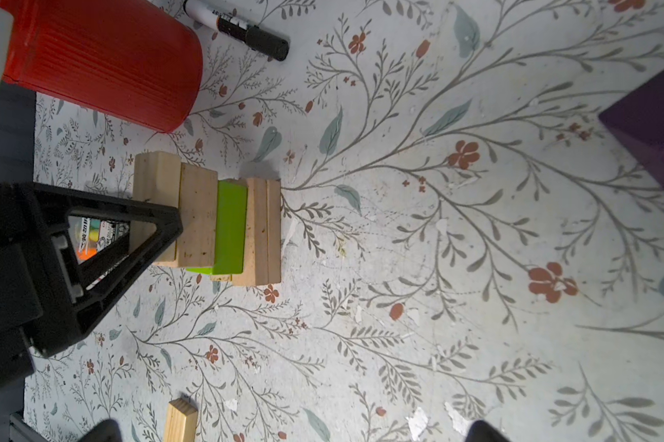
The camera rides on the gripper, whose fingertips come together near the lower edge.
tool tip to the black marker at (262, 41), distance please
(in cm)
27.1
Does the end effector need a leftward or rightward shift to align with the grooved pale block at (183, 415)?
left
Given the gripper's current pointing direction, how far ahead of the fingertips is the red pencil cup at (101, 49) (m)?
0.248
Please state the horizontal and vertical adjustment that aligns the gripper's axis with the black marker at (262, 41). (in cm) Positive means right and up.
(-2.2, 9.8)
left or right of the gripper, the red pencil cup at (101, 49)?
left
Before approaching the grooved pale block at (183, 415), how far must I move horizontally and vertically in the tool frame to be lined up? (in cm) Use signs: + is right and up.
(-9.8, -18.5)
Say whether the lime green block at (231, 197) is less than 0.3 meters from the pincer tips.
Yes.
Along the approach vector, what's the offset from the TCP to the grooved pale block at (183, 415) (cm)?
15.4
